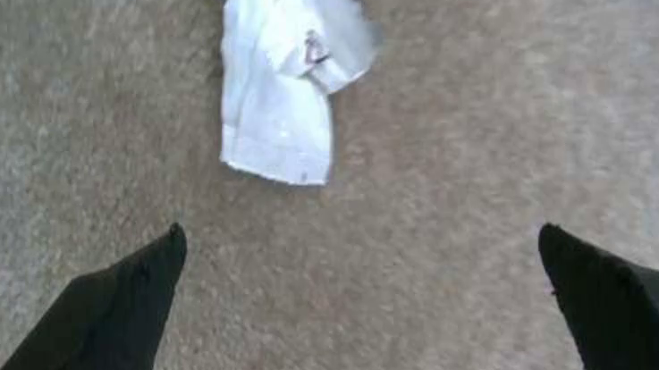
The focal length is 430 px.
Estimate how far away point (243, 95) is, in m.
0.174
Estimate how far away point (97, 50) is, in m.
0.175
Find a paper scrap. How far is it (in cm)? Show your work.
Position in the image: (285, 102)
Opposite edges: (221, 56), (374, 47)
Size in the image = √((374 − 221)² + (56 − 47)²) = 153 px
Physical size ≈ 6.3 cm
Distance = focal length × physical size / size in the image = 430 × 6.3 / 153 = 17.7 cm
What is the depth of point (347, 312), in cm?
20.5
